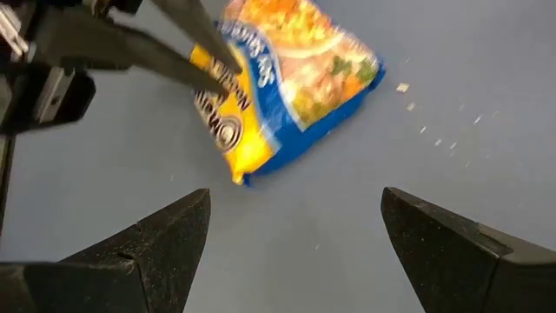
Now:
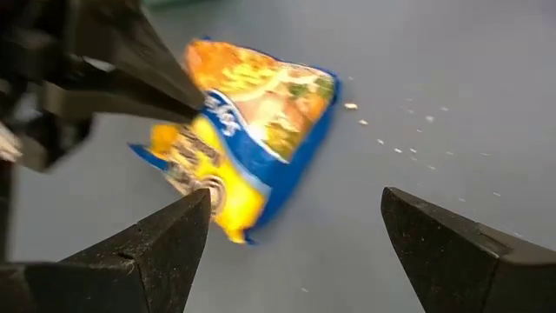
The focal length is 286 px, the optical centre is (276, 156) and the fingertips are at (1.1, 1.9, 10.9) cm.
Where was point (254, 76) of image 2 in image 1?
[305, 34]
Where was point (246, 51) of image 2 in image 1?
[308, 4]
